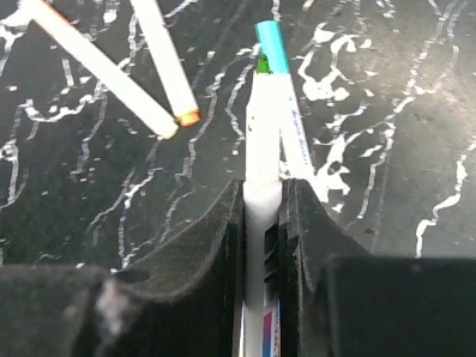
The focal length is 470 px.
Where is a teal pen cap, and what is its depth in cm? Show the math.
Location: (270, 32)
Edge pixels: (266, 20), (279, 73)
Span in the image = √((279 - 266)² + (73 - 20)²) = 55 px
Physical span ≈ 2.9 cm
Distance = focal length × physical span / span in the image = 470 × 2.9 / 55 = 24.8 cm
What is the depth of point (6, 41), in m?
0.299
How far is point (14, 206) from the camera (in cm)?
30.5
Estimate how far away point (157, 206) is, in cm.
28.6
